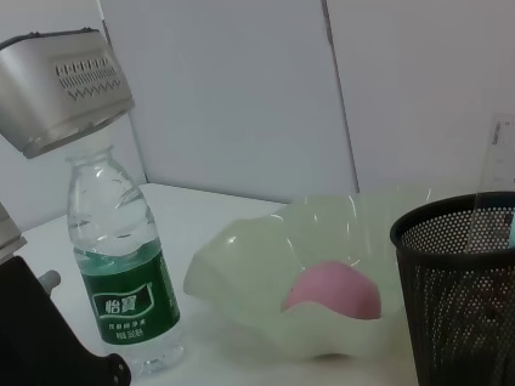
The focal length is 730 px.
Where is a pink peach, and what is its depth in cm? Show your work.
Location: (332, 291)
Edges: (294, 283), (379, 294)
Span in pixels = √((379 - 294)² + (294 - 283)²) = 86 px
Physical span ≈ 5.4 cm
Depth = focal length × physical span / span in pixels = 730 × 5.4 / 86 = 45.8 cm
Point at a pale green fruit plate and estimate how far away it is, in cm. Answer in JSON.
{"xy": [261, 287], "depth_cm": 56.9}
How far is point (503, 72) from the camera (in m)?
0.52
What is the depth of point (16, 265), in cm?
31.8
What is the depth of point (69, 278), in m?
0.74
